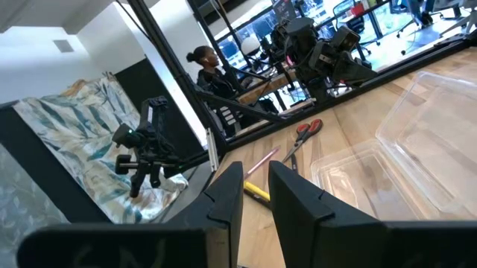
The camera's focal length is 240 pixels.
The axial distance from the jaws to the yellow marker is 360 mm.
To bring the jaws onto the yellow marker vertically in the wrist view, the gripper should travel 241 mm down.
